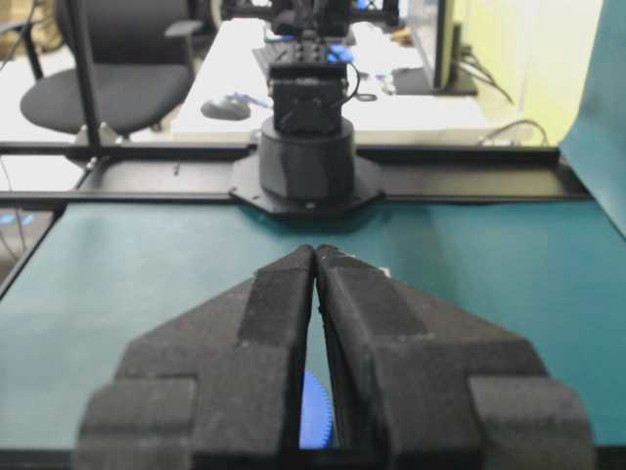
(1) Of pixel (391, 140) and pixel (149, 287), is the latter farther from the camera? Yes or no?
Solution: no
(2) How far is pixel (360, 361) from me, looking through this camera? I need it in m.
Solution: 0.072 metres or so.
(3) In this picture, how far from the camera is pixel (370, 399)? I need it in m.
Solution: Approximately 0.065 metres.
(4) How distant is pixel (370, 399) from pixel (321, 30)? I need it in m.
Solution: Roughly 0.684 metres.
